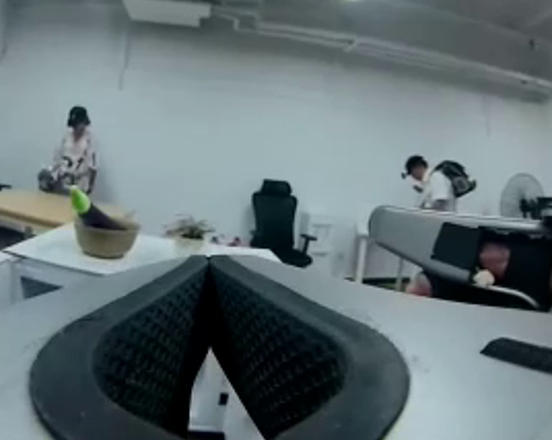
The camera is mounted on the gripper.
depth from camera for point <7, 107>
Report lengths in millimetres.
The depth is 2799 mm.
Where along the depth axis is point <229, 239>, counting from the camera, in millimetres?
Around 3550 mm.
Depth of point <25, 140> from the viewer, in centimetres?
293.9 cm.
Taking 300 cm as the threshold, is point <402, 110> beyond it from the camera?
Yes
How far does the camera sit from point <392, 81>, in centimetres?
It's about 389.2 cm away.
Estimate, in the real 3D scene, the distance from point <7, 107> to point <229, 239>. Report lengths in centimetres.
323.5 cm or so.
